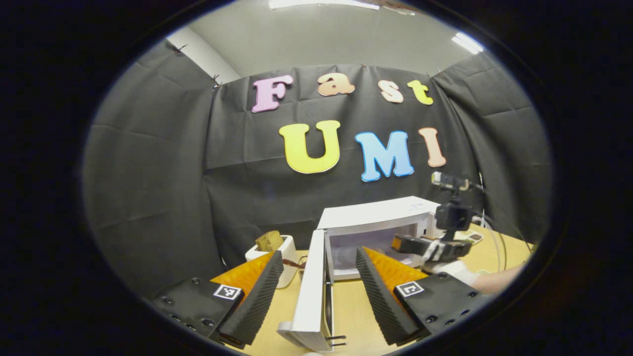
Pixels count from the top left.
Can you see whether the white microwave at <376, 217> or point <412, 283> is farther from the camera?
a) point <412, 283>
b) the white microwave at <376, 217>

b

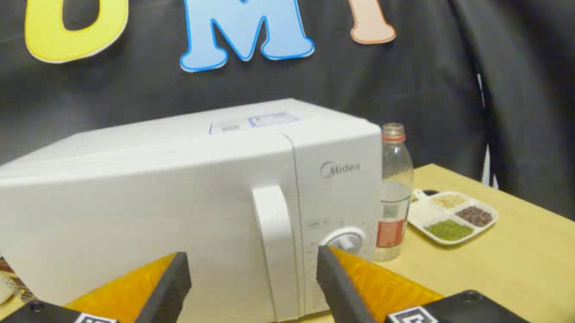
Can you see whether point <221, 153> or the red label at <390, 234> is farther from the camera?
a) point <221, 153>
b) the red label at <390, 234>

b

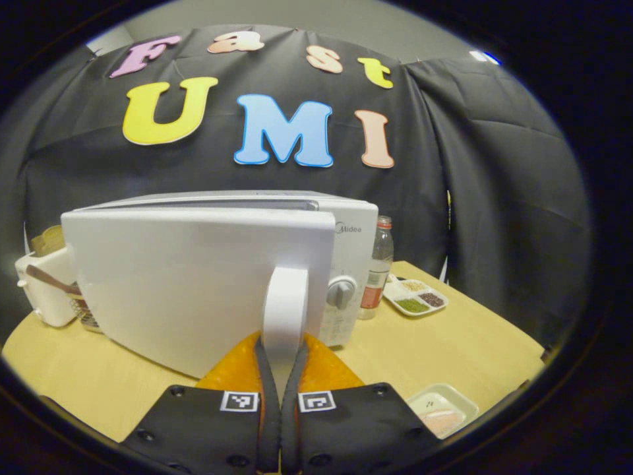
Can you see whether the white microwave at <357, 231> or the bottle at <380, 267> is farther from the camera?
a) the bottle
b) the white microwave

a

